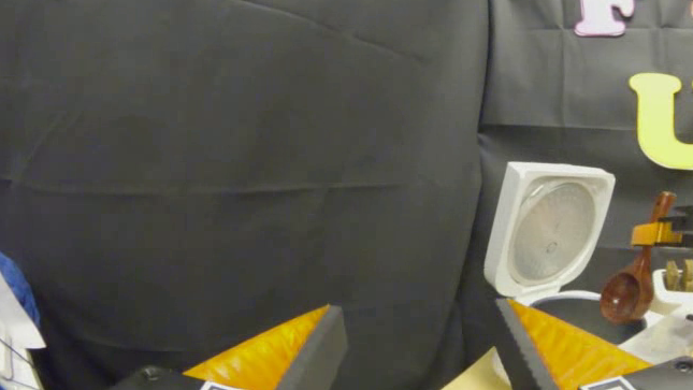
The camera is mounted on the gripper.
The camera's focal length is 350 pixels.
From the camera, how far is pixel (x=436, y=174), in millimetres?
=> Approx. 1030 mm.
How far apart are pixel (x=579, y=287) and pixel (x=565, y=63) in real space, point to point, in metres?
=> Approx. 0.860 m.
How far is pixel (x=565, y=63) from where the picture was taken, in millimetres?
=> Approx. 912 mm.
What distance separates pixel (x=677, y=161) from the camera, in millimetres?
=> Approx. 634 mm.
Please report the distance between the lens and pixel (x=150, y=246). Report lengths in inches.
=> Approx. 21.8 in.
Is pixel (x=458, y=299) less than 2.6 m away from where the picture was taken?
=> Yes.
